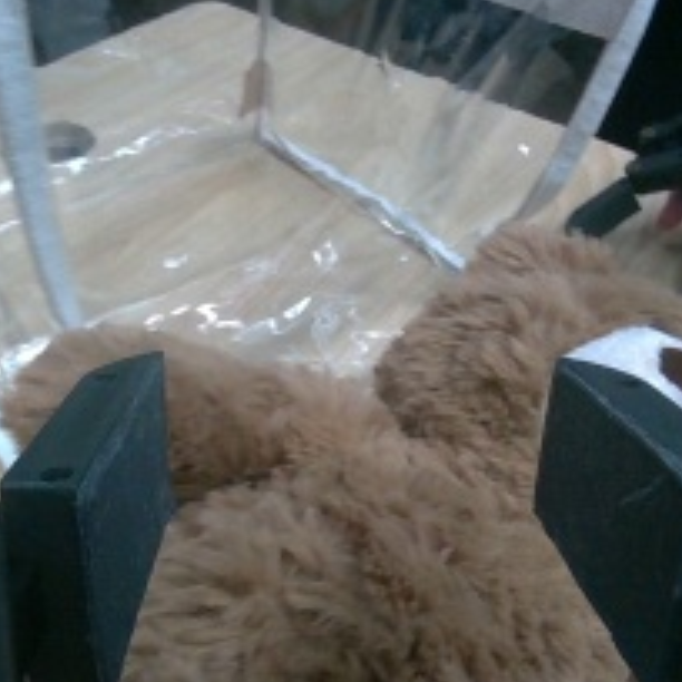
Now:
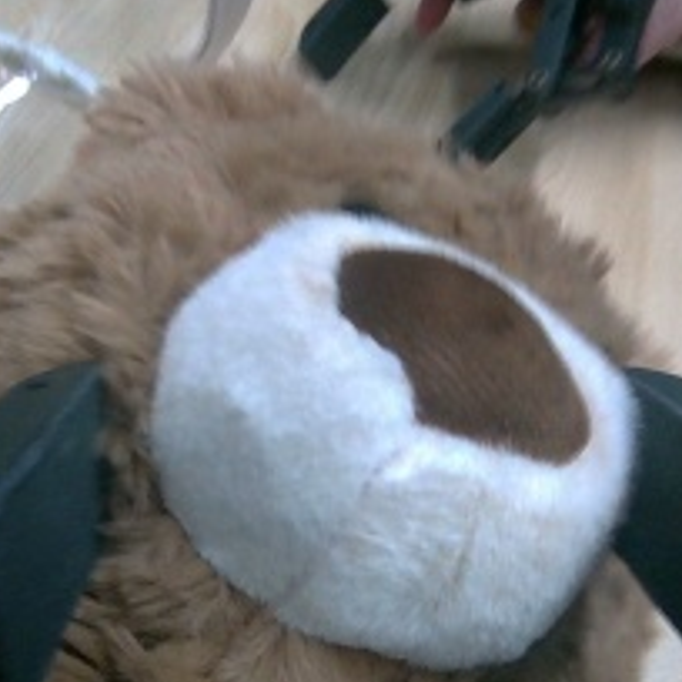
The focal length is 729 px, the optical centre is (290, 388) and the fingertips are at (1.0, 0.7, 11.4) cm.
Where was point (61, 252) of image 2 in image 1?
[500, 317]
